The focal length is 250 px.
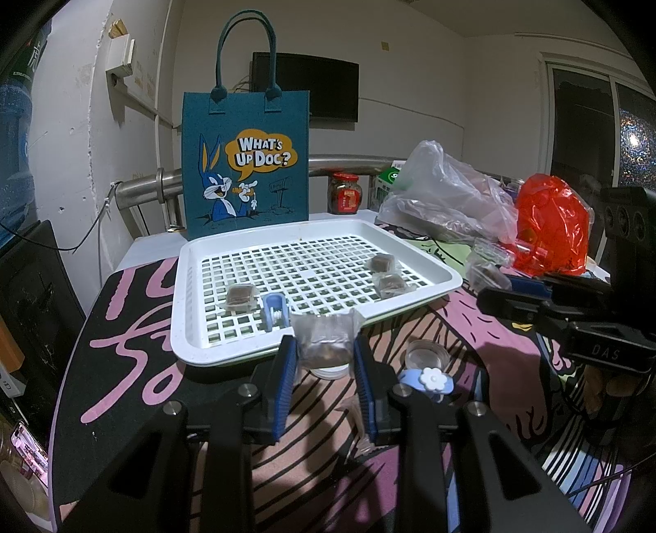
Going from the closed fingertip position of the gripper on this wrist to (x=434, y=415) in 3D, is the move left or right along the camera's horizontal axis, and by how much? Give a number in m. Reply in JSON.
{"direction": "right", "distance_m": 0.034}

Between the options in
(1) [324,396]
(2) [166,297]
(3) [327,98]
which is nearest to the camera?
(1) [324,396]

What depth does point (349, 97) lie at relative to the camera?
143.4 cm

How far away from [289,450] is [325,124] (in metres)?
1.856

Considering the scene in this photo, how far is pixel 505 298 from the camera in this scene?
0.130 meters

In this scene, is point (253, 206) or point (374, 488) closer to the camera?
point (374, 488)

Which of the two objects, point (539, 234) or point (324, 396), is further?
point (539, 234)

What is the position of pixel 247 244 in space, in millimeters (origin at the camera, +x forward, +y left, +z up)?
(385, 123, 52)

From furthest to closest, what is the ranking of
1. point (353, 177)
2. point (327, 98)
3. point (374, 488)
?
1. point (327, 98)
2. point (353, 177)
3. point (374, 488)

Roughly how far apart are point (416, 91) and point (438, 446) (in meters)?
2.479

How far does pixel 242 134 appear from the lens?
41.7 cm

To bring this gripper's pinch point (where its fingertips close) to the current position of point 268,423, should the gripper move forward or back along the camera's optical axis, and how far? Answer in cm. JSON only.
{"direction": "back", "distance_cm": 6.2}

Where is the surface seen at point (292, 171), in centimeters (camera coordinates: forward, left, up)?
(48.5, 6.7, 21.7)

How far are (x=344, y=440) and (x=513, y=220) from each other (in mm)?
469

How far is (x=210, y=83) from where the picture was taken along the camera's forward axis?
1.097m

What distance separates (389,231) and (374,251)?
141 millimetres

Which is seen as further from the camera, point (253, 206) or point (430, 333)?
point (253, 206)

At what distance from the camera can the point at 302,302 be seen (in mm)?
268

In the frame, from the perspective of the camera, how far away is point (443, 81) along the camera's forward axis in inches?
67.47

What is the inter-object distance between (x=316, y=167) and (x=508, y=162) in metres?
2.267

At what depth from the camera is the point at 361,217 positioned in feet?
2.049

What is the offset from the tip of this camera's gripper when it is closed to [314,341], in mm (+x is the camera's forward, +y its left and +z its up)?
(-14, 5, 4)

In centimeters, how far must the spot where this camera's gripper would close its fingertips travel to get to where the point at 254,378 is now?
4.9

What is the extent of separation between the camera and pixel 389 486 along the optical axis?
0.373 feet

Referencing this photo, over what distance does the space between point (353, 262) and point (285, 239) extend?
12.6 centimetres

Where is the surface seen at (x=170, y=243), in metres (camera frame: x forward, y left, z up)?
(0.434, 0.310, 0.068)

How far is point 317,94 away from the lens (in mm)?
1348
